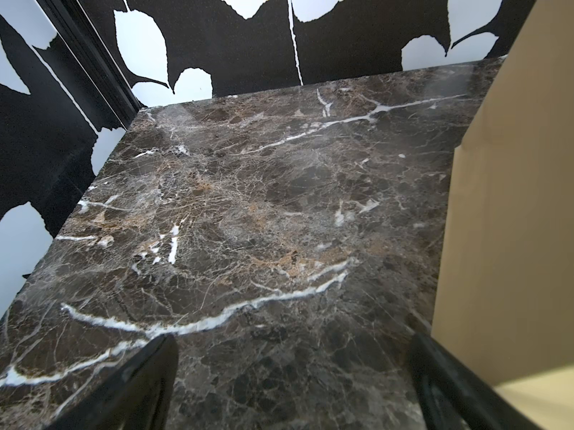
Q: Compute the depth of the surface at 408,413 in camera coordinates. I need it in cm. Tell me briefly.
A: The surface at 408,413 appears at a camera distance of 12.8 cm.
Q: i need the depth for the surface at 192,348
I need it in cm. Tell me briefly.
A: From where the picture was taken, the surface at 192,348 is about 16.5 cm away.
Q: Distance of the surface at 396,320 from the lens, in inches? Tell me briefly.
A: The surface at 396,320 appears at a camera distance of 6.1 in.
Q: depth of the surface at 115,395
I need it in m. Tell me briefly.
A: In this image, the depth of the surface at 115,395 is roughly 0.065 m.
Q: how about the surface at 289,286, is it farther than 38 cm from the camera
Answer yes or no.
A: No.
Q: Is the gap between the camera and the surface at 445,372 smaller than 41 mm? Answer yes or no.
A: No.
